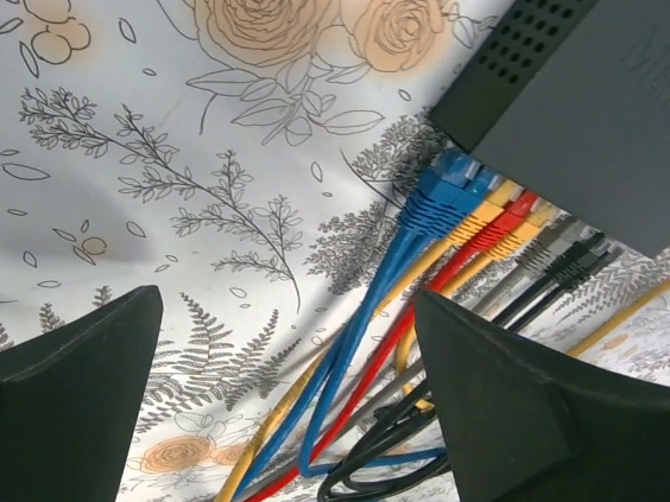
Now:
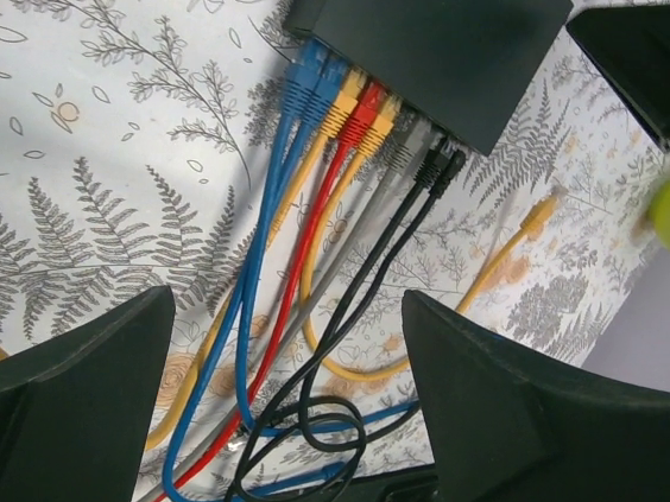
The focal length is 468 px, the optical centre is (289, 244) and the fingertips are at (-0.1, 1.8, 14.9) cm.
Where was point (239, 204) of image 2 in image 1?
[282, 325]
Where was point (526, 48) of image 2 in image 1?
out of view
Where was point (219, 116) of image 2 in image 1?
[277, 249]
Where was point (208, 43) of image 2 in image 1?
[281, 177]
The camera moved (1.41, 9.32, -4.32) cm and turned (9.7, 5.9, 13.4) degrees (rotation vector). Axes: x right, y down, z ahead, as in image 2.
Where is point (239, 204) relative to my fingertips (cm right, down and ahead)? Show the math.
In image 1: (282, 325)
Lens distortion: small
Without the rotation = (282, 325) rotated by (-9.7, -5.9, -13.4) degrees = (262, 415)
Shift in y = 415 − 204 = 211 px
Pixels from centre = 415 − 244 = 171 px
Depth = (focal length × move down − pixels from centre × move ahead) ÷ shift = (468 × 9.32 − 171 × (-4.32)) ÷ 211 = (4361.76 − (-738.72)) ÷ 211 = 5100.48 ÷ 211 = 24.2 cm
Right of the camera = (x − centre x) × depth ÷ focal length = (239 − 289) × 24.2 ÷ 468 = -2.6 cm
Down from the camera = (y − centre y) × depth ÷ focal length = (204 − 244) × 24.2 ÷ 468 = -2.1 cm
Offset = (right, down, depth) − fingertips = (-2.6, -2.1, 24.2) − (-0.1, 1.8, 14.9) = (-2.5, -3.9, 9.3) cm
Would closing now pinch that exact spot? no
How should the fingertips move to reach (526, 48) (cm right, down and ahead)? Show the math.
In image 1: out of view, so can't triangulate
Depth by eye ≈ 26.7 cm
Right of the camera ≈ 13.7 cm
Down from the camera ≈ -11.4 cm
Offset = (right, down, depth) − fingertips = (13.7, -11.4, 26.7) − (-0.1, 1.8, 14.9) = (13.8, -13.2, 11.8) cm
Would closing now pinch that exact spot? no
